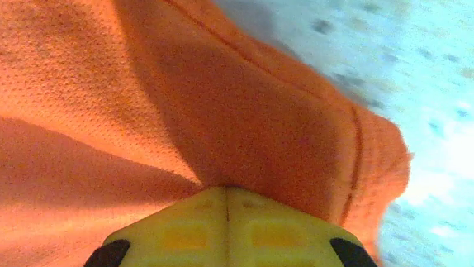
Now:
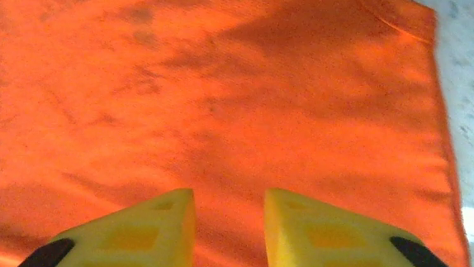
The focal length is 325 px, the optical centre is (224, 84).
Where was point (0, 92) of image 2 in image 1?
out of view
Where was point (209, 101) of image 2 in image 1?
out of view
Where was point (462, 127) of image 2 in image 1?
out of view
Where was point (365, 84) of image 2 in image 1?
out of view
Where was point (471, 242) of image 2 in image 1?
out of view
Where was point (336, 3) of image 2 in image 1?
out of view
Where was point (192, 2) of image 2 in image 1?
out of view
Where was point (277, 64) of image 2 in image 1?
out of view
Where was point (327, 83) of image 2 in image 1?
out of view
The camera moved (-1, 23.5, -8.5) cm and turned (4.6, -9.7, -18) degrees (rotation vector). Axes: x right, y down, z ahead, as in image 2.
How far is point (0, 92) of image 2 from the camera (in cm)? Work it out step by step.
Same point in image 1: out of view, so can't triangulate
Estimated depth ~ 27.0 cm
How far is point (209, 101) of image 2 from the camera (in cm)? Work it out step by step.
Same point in image 1: out of view, so can't triangulate
Estimated depth ~ 20.0 cm
